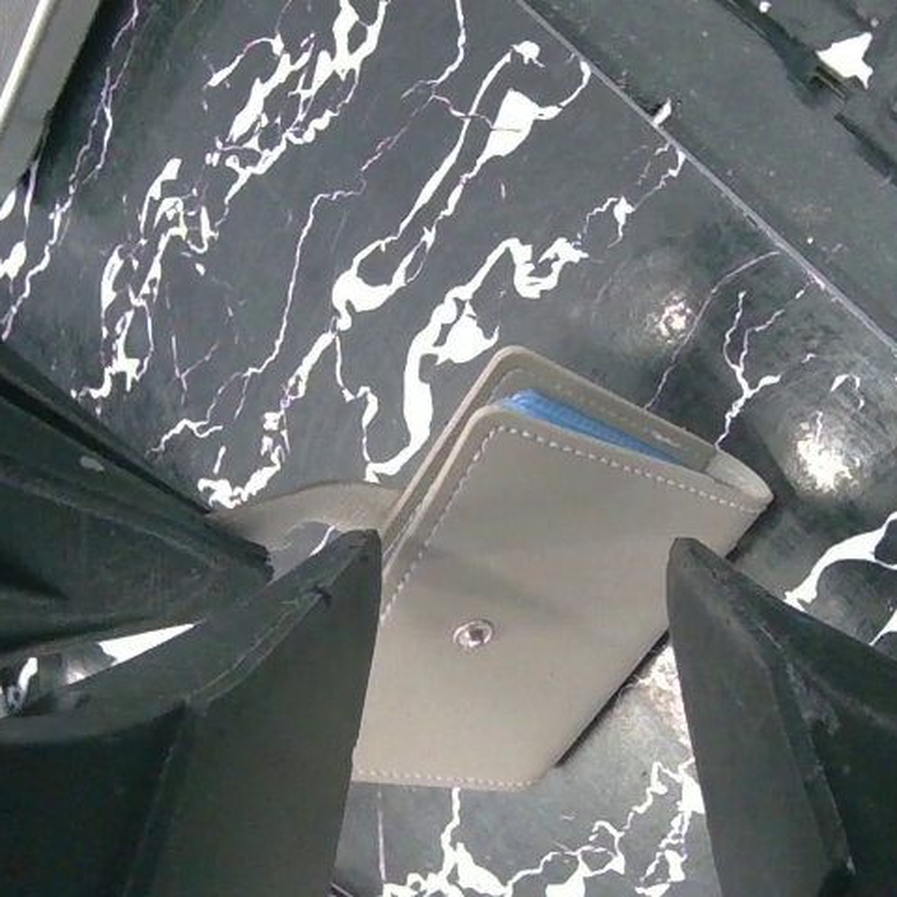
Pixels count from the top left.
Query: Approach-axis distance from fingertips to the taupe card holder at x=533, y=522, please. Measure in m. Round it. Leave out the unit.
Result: 0.01
